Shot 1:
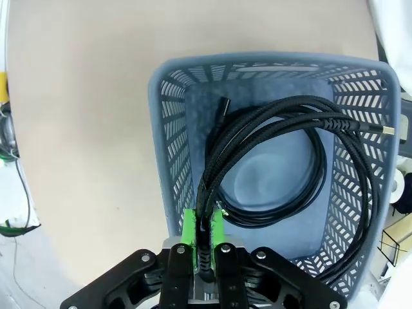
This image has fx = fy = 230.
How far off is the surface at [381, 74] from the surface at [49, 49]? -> roughly 0.421 m
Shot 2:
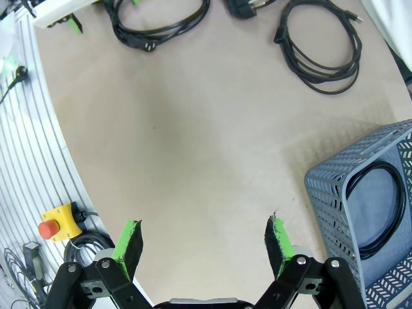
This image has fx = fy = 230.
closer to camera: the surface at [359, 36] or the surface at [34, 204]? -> the surface at [359, 36]
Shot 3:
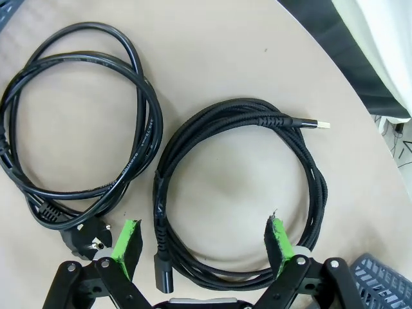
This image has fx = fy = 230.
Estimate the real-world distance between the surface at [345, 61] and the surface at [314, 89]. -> roughly 0.049 m
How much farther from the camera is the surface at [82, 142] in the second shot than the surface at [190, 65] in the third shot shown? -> 0.154 m
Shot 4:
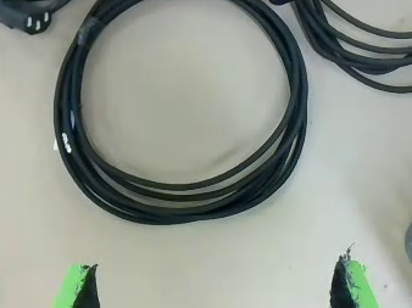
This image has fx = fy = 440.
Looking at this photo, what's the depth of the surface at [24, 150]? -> roughly 0.296 m
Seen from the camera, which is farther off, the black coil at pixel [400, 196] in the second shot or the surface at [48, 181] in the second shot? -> the surface at [48, 181] in the second shot
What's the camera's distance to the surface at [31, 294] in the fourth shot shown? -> roughly 0.301 m
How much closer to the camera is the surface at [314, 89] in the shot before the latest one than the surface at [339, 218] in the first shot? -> 0.099 m
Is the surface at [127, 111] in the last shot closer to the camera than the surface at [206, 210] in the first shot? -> no
